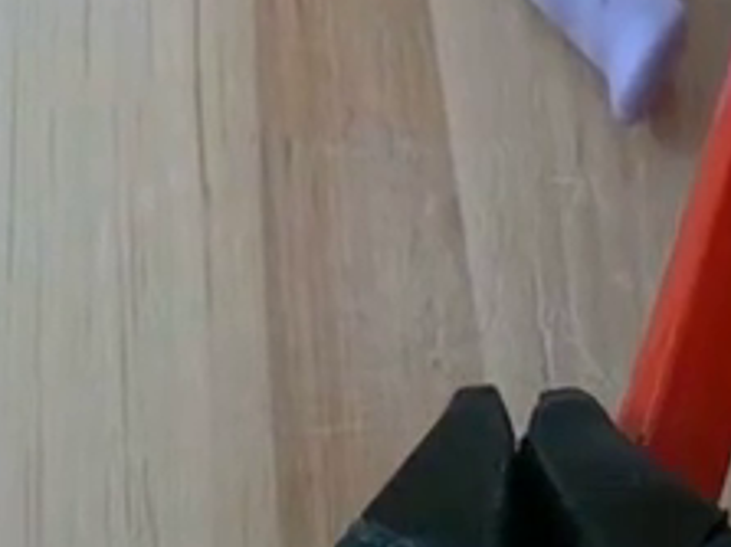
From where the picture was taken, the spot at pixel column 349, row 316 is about 14.1 cm away.
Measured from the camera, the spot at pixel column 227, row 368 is 13.8 cm away.
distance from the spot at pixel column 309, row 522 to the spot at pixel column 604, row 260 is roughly 5.1 cm
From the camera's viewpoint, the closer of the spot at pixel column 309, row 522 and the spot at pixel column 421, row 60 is the spot at pixel column 309, row 522.
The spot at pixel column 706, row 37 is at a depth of 15.2 cm.
